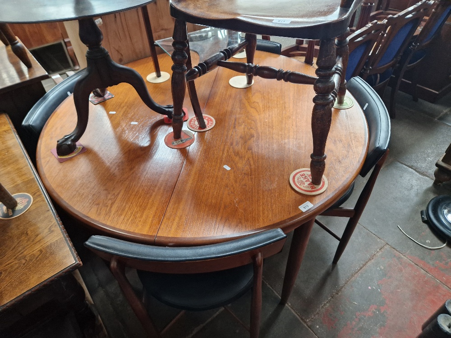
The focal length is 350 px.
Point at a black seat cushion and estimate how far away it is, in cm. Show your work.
Position in the image: (199, 287)
Edge pixels: (145, 289), (251, 285)
Size in pixels = sqrt((251 - 145)^2 + (289 - 285)^2) = 106 px
Real size: about 34.1 cm
Depth = focal length * real size / size in pixels = 350 * 34.1 / 106 = 112.6 cm
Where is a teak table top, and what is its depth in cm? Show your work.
Position in the image: (196, 171)
Edge pixels: (43, 177), (365, 141)
Size in pixels = sqrt((365 - 43)^2 + (177 - 141)^2) = 324 px
Real size: about 111.7 cm
Depth = focal length * real size / size in pixels = 350 * 111.7 / 324 = 120.7 cm
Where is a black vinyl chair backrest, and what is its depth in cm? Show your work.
Position in the image: (190, 253)
Edge pixels: (85, 245), (281, 249)
Size in pixels = sqrt((281 - 85)^2 + (249 - 245)^2) = 196 px
Real size: about 46.4 cm
Depth = focal length * real size / size in pixels = 350 * 46.4 / 196 = 82.9 cm
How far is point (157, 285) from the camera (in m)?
1.149
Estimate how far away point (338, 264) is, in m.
1.720
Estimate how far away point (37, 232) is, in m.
1.017
